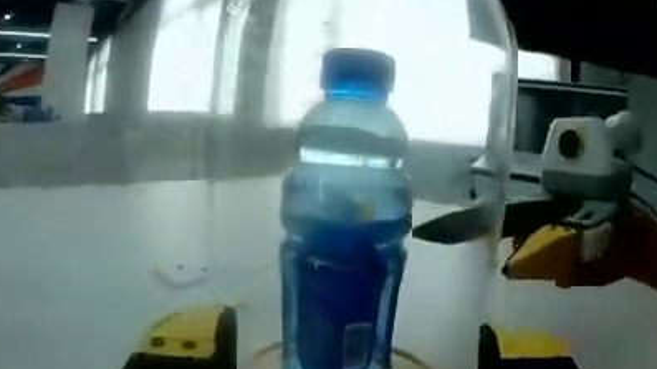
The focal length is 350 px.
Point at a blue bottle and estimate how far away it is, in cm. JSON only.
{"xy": [346, 192], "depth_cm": 16.0}
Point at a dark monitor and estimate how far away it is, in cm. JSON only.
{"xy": [581, 2], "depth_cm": 76.7}
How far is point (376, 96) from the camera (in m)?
0.172
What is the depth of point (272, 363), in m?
0.226
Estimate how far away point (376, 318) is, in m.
0.174
